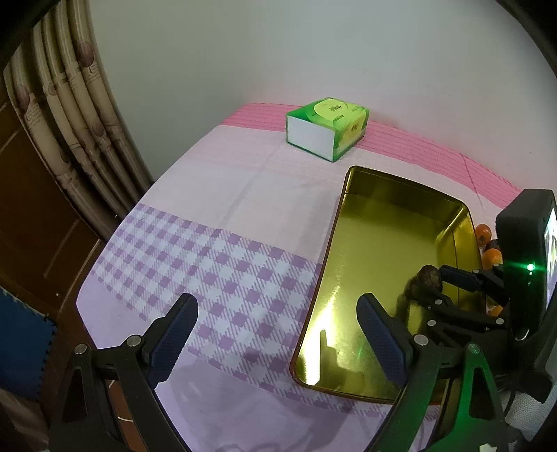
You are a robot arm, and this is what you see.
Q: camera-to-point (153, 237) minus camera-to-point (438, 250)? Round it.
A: 4 cm
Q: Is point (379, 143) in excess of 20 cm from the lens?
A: Yes
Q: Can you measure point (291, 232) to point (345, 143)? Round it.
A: 19 cm
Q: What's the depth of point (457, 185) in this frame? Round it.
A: 29 cm
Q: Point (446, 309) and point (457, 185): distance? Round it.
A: 30 cm
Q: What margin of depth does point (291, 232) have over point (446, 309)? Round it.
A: 12 cm
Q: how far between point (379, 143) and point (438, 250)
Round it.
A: 24 cm
